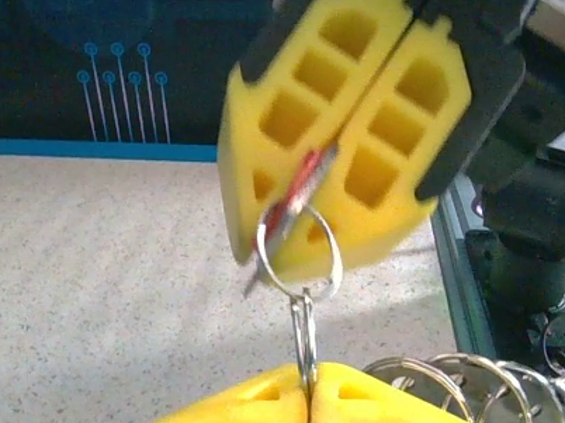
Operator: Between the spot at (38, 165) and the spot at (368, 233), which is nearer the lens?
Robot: The spot at (368, 233)
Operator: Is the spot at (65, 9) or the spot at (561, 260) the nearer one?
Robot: The spot at (561, 260)
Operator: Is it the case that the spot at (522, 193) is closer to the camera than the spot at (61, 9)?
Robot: Yes
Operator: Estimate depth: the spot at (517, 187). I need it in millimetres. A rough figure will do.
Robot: 391 mm
